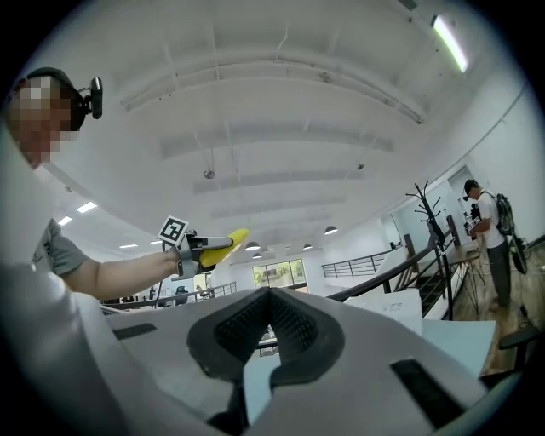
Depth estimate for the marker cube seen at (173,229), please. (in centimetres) 26.8 cm.
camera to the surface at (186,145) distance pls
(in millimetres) 1925 mm.
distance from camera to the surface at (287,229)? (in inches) 242.9 in.
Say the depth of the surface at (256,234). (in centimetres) 616.5 cm.
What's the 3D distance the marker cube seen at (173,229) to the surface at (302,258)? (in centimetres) 812.9 cm.
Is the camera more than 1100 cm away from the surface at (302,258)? No.
